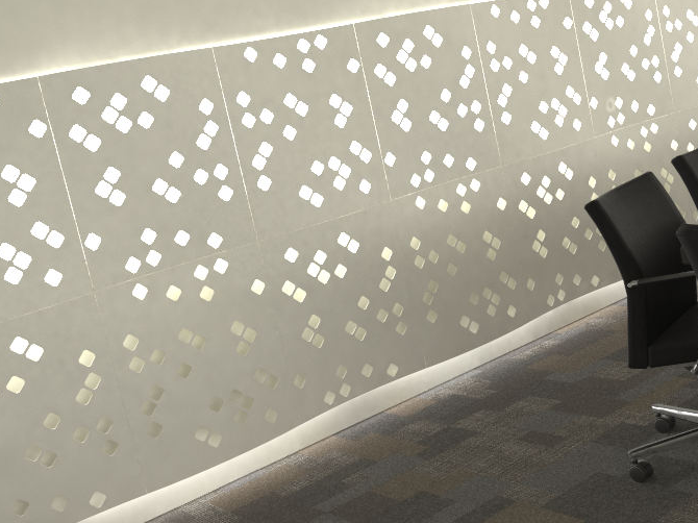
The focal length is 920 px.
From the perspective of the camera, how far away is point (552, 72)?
13.0 ft

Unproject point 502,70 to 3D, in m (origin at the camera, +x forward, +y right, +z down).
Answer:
(3.77, 0.62, -0.77)

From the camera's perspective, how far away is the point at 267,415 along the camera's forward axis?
125 inches

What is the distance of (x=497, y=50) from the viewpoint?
3.76 metres

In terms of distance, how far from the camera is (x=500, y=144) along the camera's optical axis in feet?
12.3

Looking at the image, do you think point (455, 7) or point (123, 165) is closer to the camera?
point (123, 165)

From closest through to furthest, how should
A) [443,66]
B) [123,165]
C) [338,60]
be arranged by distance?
[123,165]
[338,60]
[443,66]

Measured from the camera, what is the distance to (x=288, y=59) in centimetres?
317

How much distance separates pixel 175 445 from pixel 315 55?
4.63 ft

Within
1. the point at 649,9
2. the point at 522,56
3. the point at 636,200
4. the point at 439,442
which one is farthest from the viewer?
the point at 649,9

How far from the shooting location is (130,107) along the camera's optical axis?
278cm

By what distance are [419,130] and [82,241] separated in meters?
1.40

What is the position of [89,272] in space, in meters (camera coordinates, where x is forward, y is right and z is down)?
(2.72, -0.78, 0.03)

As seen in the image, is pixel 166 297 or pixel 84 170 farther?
pixel 166 297

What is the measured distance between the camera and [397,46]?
3.42 m

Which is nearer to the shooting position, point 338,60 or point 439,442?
point 439,442

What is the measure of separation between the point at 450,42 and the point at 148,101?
1.31 meters

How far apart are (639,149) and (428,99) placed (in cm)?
130

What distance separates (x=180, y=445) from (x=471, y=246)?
1.43m

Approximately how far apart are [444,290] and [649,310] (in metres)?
1.24

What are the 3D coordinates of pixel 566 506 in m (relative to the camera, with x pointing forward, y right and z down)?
(2.43, 0.56, 0.63)

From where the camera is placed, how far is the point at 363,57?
11.0ft

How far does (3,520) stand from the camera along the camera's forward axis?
2574 millimetres
